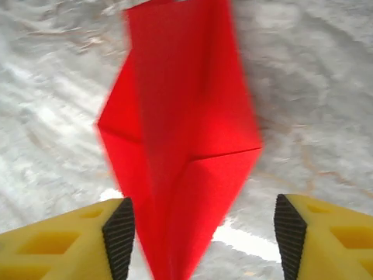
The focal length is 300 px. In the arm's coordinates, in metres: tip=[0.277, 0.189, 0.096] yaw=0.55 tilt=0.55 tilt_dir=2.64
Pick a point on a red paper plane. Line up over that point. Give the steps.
Red paper plane: pixel (181, 142)
Spot straight below the gripper: (246, 160)
Offset right in the picture ≈ -0.033 m
Offset up in the picture ≈ 0.012 m
Picture right, in the arm's axes = (cos(yaw), sin(yaw)) = (cos(0.55), sin(0.55)) = (0.853, 0.523)
Picture up, in the arm's axes = (-sin(yaw), cos(yaw)) = (-0.523, 0.853)
Move = offset right * picture right + offset up * picture up = -0.033 * (0.853, 0.523) + 0.012 * (-0.523, 0.853) = (-0.034, -0.007) m
Target = tip + move = (0.277, 0.189) + (-0.034, -0.007) = (0.243, 0.182) m
Length of the move = sqrt((-0.034)^2 + (-0.007)^2) = 0.035 m
Already lined up (within 0.02 m)? 0.035 >= 0.02, so no
